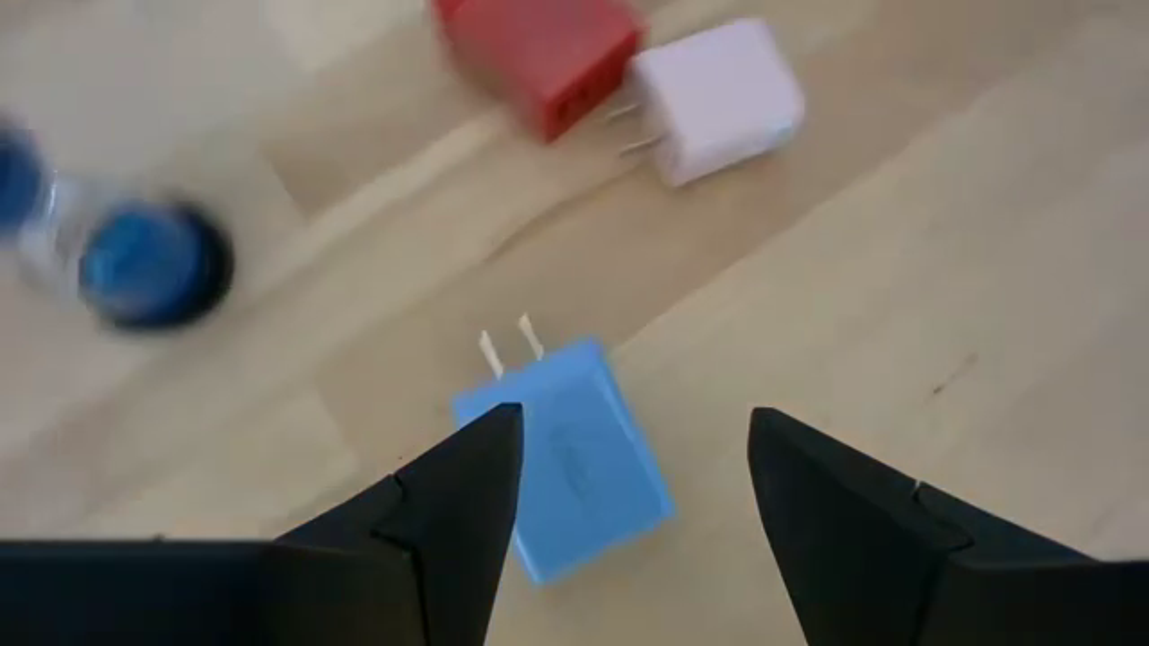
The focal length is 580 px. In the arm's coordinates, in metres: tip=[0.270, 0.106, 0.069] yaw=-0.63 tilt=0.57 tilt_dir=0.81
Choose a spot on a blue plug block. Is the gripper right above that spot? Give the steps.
Blue plug block: at (573, 456)
Going straight down, the gripper lands at: (602, 439)
Gap right in the picture ≈ -0.008 m
Gap up in the picture ≈ -0.004 m
Picture right, in the arm's axes = (cos(yaw), sin(yaw)) = (cos(-0.63), sin(-0.63)) = (0.808, -0.589)
Picture up, in the arm's axes = (-sin(yaw), cos(yaw)) = (0.589, 0.808)
Move = gap right · picture right + gap up · picture up = -0.008 · (0.808, -0.589) + (-0.004) · (0.589, 0.808) = (-0.009, 0.001) m
Target = tip + move = (0.270, 0.106) + (-0.009, 0.001) = (0.261, 0.107) m
Length of the move = √((-0.009)² + 0.001²) = 0.009 m
Lined up (within 0.02 m)? 0.009 < 0.02, so yes
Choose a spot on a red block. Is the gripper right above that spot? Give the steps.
Red block: at (535, 51)
Going straight down, the gripper lands at: (602, 439)
Gap right in the picture ≈ -0.020 m
Gap up in the picture ≈ 0.119 m
Picture right, in the arm's axes = (cos(yaw), sin(yaw)) = (cos(-0.63), sin(-0.63)) = (0.808, -0.589)
Picture up, in the arm's axes = (-sin(yaw), cos(yaw)) = (0.589, 0.808)
Move = gap right · picture right + gap up · picture up = -0.020 · (0.808, -0.589) + 0.119 · (0.589, 0.808) = (0.054, 0.108) m
Target = tip + move = (0.270, 0.106) + (0.054, 0.108) = (0.324, 0.214) m
Length of the move = √(0.054² + 0.108²) = 0.121 m
Lined up (within 0.02 m)? 0.121 ≥ 0.02, so no
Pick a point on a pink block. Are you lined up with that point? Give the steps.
Pink block: at (720, 99)
Going straight down, the gripper lands at: (602, 439)
Gap right in the picture ≈ 0.038 m
Gap up in the picture ≈ 0.106 m
Picture right, in the arm's axes = (cos(yaw), sin(yaw)) = (cos(-0.63), sin(-0.63)) = (0.808, -0.589)
Picture up, in the arm's axes = (-sin(yaw), cos(yaw)) = (0.589, 0.808)
Move = gap right · picture right + gap up · picture up = 0.038 · (0.808, -0.589) + 0.106 · (0.589, 0.808) = (0.093, 0.063) m
Target = tip + move = (0.270, 0.106) + (0.093, 0.063) = (0.363, 0.169) m
Length of the move = √(0.093² + 0.063²) = 0.112 m
Lined up (within 0.02 m)? 0.112 ≥ 0.02, so no
